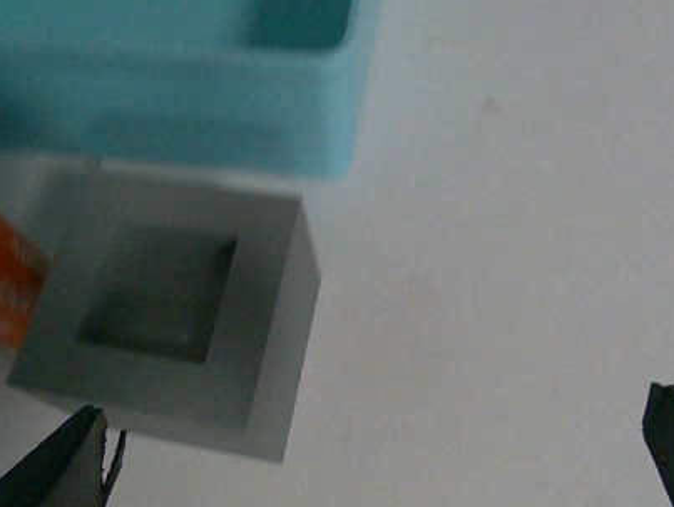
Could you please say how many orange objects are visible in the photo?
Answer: Just one
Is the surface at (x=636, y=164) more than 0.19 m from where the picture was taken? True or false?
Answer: true
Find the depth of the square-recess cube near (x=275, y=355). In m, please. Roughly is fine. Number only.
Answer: 0.24
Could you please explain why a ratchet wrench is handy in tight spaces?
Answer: It can turn a fastener with short back-and-forth strokes without being lifted off and repositioned.
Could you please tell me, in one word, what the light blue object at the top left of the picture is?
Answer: Bin
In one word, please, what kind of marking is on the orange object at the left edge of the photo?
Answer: Lettering
